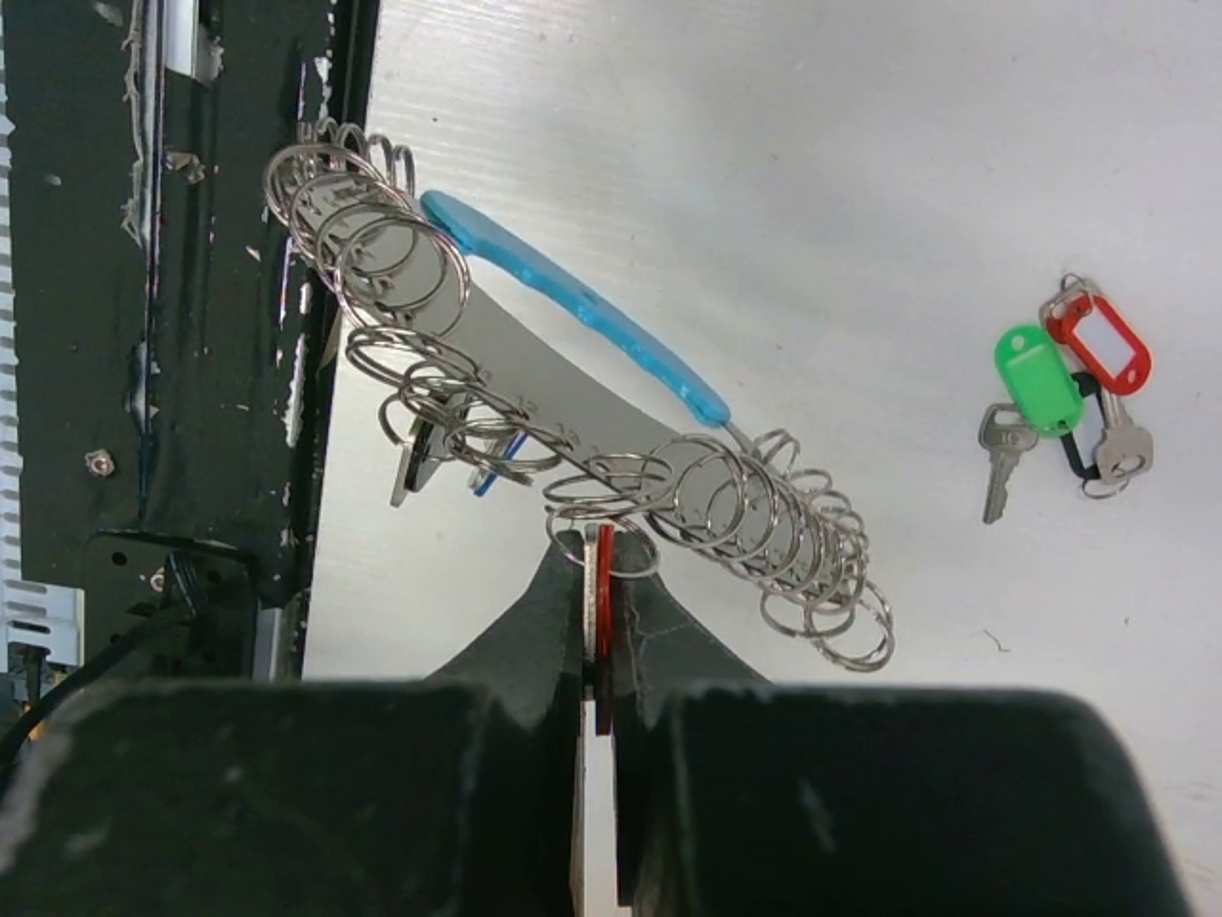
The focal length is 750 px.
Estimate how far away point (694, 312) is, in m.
0.29
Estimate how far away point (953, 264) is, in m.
0.29
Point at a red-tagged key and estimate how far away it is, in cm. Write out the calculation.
Position in the image: (1079, 316)
Opposite edges: (1079, 356), (1120, 315)
Apparent size = √((1120 − 1079)² + (356 − 315)²) = 58 px
Physical size ≈ 2.2 cm
Distance from the camera = focal length × physical size ÷ apparent size = 750 × 2.2 ÷ 58 = 28.4 cm
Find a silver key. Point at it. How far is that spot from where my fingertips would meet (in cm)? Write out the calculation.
Where the fingertips would meet: at (601, 545), depth ≈ 14.9 cm
Silver key: at (1127, 449), depth ≈ 30.5 cm
Ahead = object depth − fingertip depth = 30.5 − 14.9 = 15.6 cm
Right of the fingertips ≈ 21.6 cm
Down from the fingertips ≈ -2.1 cm
Distance = √(ahead² + right² + down²) = √(15.6² + 21.6² + (-2.1)²) = 26.7 cm
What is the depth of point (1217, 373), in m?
0.30
